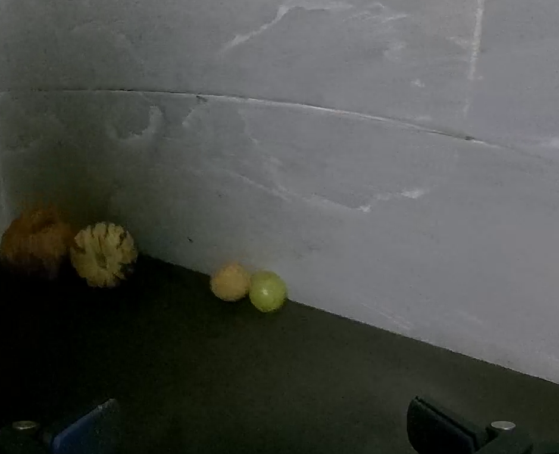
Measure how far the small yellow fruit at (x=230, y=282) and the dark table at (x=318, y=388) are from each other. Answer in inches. Best guess: 3.7 in.
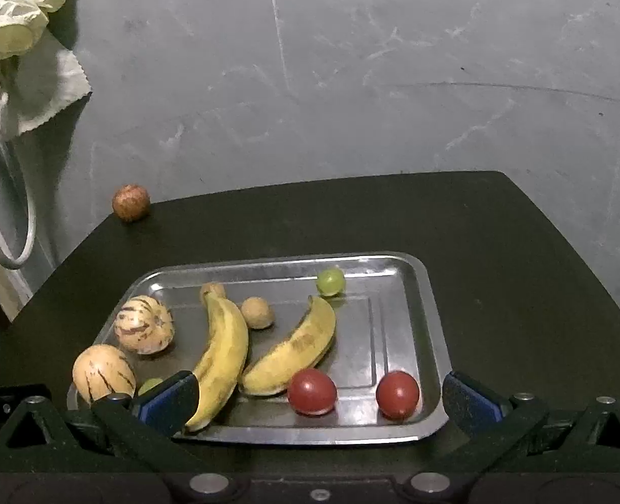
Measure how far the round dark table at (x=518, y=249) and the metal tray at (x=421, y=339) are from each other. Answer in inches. Best guess: 7.3 in.
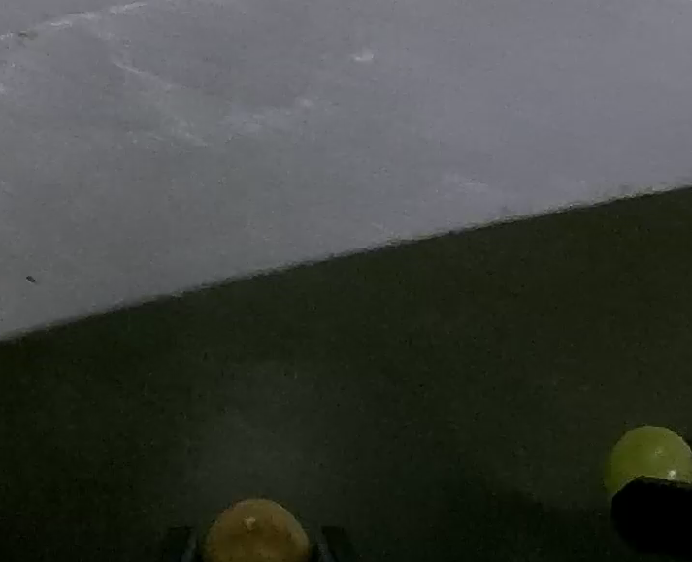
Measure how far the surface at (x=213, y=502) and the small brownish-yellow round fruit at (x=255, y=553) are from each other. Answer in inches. Best guess: 5.0 in.
